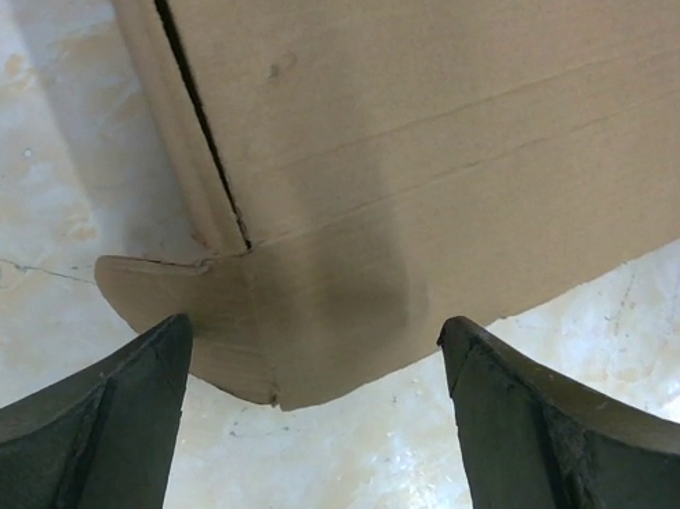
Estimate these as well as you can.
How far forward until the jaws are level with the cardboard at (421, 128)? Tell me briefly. 3.8 cm.
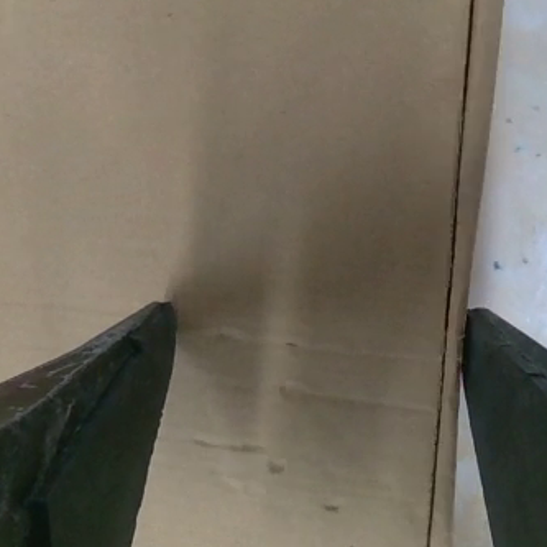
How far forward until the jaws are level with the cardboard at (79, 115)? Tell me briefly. 3.6 cm.
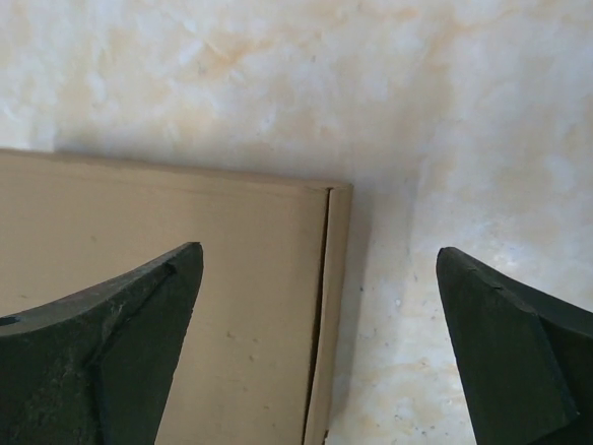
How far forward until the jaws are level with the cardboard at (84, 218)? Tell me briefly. 7.7 cm.
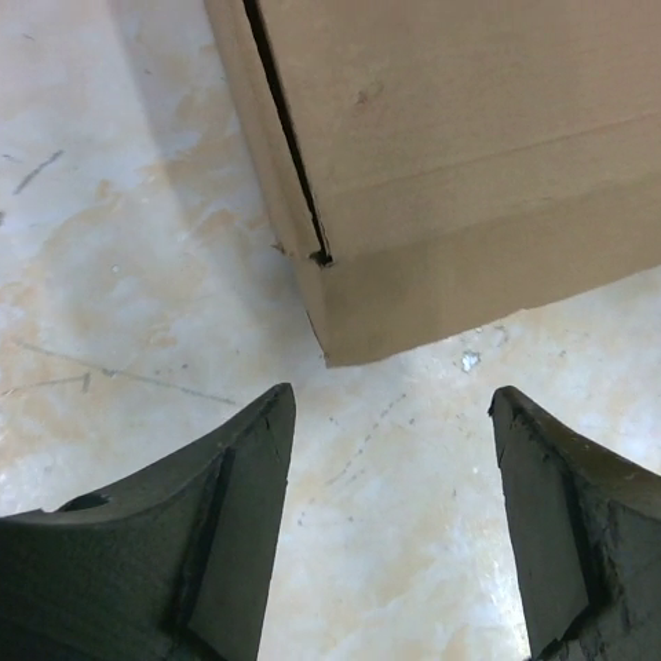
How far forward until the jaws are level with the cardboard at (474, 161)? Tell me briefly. 5.1 cm.
